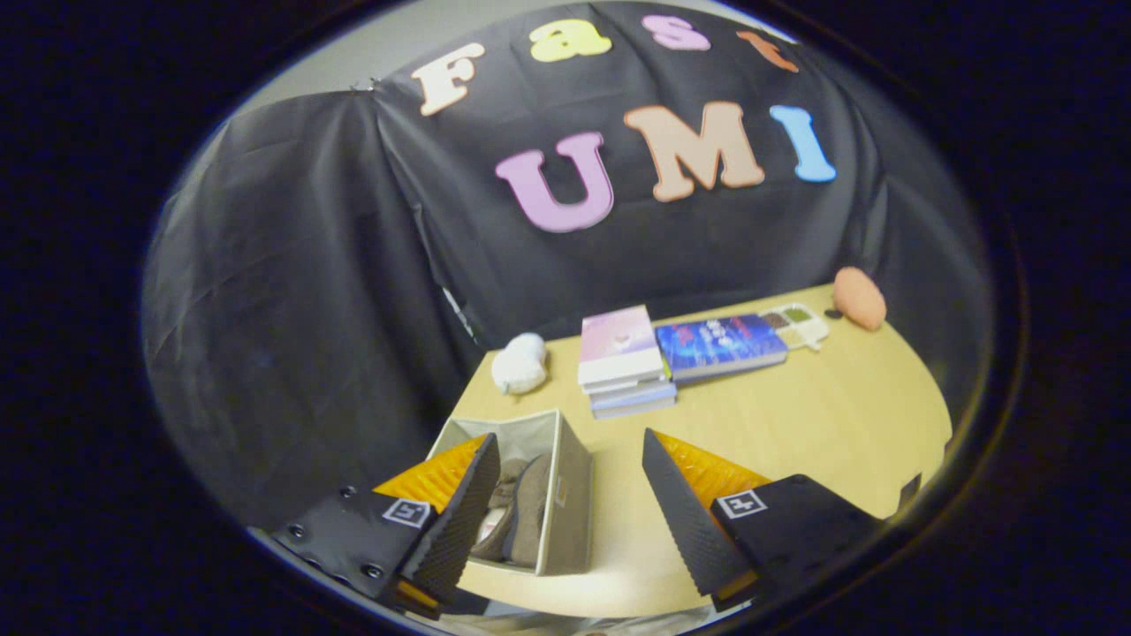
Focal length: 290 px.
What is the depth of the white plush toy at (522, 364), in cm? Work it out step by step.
Real size ≈ 13.4 cm
Edge pixels: (492, 364), (546, 364)
Size in the image = 546 - 492 = 54 px
Depth = focal length · real size / size in the image = 290 · 13.4 / 54 = 72.0 cm
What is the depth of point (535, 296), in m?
0.960
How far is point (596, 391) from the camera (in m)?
0.536
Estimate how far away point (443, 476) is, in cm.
8.8
